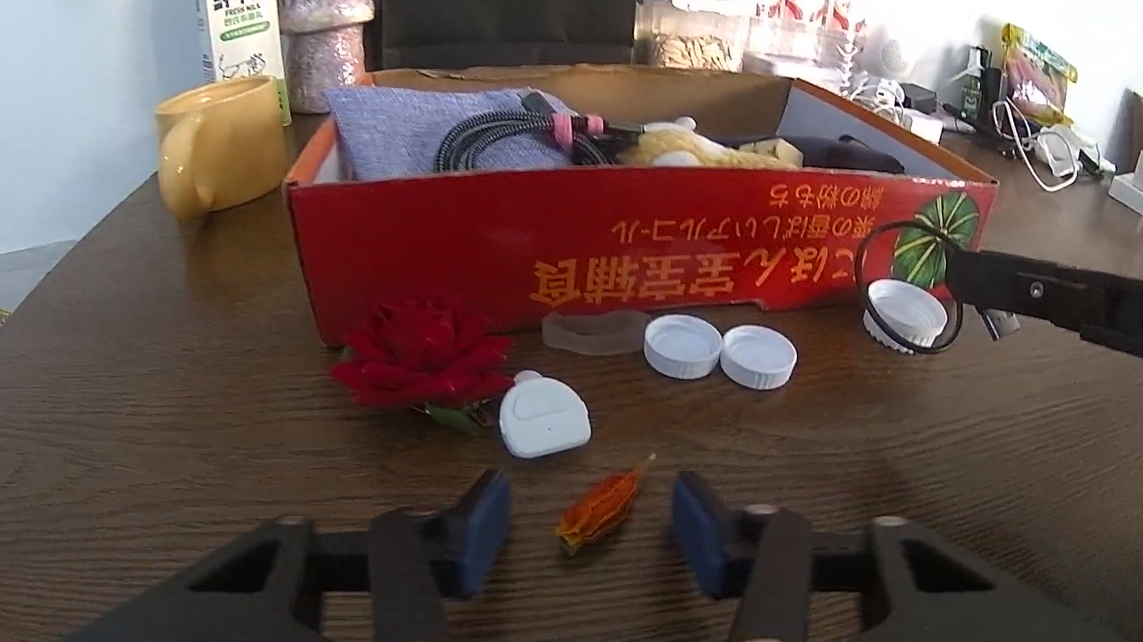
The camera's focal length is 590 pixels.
Question: Which one is deeper in the image, the small dried orange flower bud or the white plastic tag? Format: JSON
Answer: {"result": "white plastic tag"}

Question: Which one is deeper in the image, the yellow mug or the wooden table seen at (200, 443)? Format: JSON
Answer: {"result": "yellow mug"}

Question: Which one is deeper in the image, the red box or the purple cloth? Format: JSON
Answer: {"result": "purple cloth"}

Question: gripper aperture needed for the white plastic tag? I need it in inches. Format: JSON
Answer: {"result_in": 1.1}

Question: Judging from the image, how far is the white plastic tag seen at (546, 422) from the small dried orange flower bud seen at (597, 512)? I need it in inches. Format: JSON
Answer: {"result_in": 1.5}

Question: What's the camera depth reading for the plush toy? I need it in inches. Format: JSON
Answer: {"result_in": 10.5}

